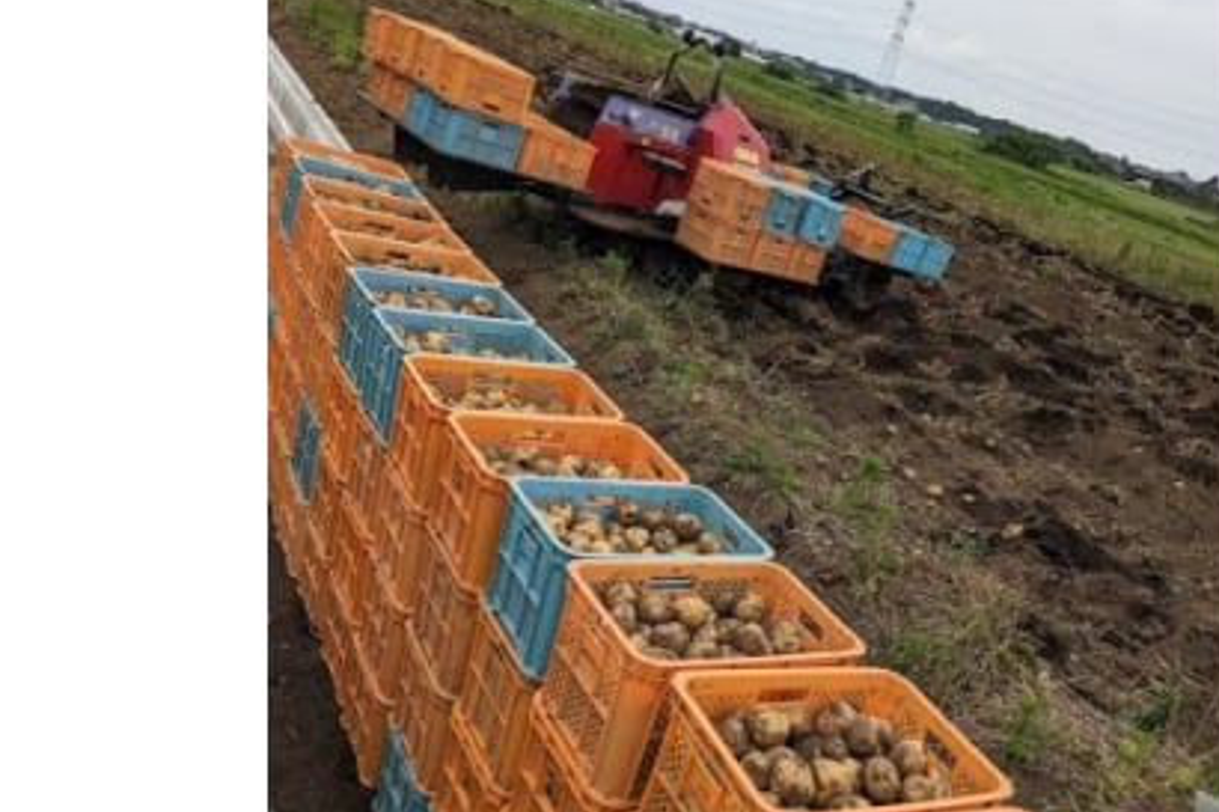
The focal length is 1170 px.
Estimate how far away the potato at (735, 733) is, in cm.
259.4
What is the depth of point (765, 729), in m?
2.607
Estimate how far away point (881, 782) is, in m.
2.615
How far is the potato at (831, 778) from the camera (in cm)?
256.0
